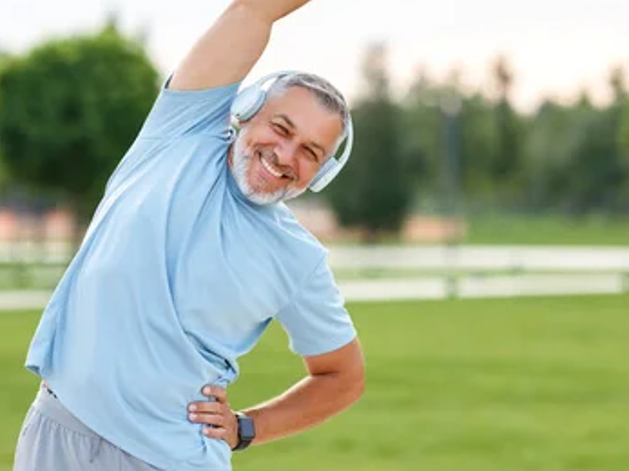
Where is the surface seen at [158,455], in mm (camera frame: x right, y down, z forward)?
(-272, 384, 2821)

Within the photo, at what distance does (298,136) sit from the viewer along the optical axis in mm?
2950

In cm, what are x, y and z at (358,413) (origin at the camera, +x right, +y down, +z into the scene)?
(34, 141, 1274)

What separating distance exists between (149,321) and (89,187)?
124 ft

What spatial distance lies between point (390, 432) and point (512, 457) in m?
1.41

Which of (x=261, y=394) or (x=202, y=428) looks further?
(x=261, y=394)

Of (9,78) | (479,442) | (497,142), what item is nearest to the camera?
(479,442)

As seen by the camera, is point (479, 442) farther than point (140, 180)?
Yes

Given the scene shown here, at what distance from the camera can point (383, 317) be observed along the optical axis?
2281 cm

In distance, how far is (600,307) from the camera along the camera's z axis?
25020mm

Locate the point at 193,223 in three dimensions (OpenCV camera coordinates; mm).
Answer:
(-215, -21, 2864)

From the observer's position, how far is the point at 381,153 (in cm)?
5572

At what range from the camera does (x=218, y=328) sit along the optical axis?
9.47 ft

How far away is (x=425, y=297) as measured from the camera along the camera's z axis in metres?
27.2

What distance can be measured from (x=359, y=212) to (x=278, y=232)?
53.9 metres

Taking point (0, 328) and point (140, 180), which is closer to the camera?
point (140, 180)

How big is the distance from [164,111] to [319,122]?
322mm

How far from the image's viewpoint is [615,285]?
101 feet

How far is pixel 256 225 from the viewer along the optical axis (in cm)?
293

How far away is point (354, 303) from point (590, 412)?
13212 mm

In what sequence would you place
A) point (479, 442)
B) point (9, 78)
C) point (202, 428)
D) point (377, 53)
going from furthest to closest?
point (377, 53), point (9, 78), point (479, 442), point (202, 428)

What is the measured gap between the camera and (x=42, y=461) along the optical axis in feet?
9.37

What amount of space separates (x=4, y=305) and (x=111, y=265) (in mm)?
23182
